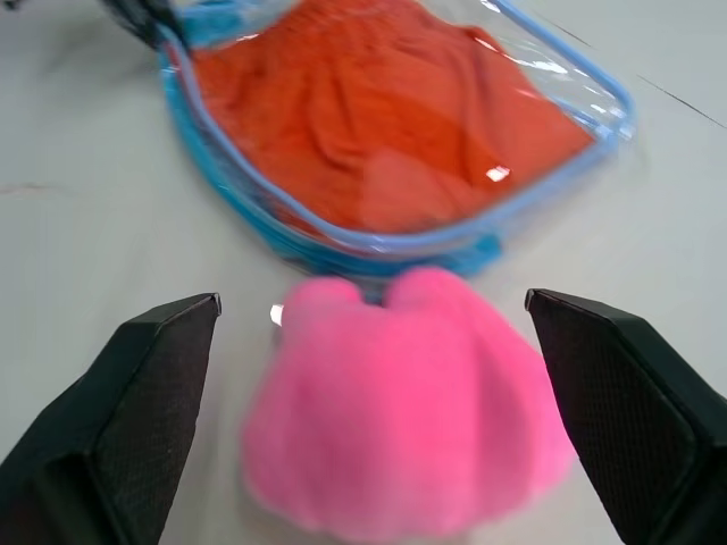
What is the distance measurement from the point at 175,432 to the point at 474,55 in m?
0.265

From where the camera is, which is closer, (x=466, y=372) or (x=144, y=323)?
(x=144, y=323)

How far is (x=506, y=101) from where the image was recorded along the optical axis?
0.248m

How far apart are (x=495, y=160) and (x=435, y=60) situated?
0.080m

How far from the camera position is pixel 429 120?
23.4cm

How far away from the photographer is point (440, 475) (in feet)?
0.358

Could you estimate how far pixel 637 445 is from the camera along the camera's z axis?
0.064 meters

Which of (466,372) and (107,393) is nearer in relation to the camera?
(107,393)

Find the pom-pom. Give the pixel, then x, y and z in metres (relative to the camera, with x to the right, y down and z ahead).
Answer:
(409, 410), at (0.013, 0.035, 0.112)

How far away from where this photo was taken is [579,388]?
0.264 ft

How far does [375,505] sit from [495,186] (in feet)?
0.521

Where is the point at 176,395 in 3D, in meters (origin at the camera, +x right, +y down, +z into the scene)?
(-0.031, 0.021, 0.077)

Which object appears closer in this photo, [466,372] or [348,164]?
[466,372]

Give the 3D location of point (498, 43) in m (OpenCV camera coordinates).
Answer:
(0.088, -0.142, 0.276)

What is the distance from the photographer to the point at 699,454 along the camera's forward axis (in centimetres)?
5.6

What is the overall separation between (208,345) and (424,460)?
0.058m

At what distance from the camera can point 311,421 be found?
0.116 m

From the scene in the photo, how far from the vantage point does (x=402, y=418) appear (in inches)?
4.35
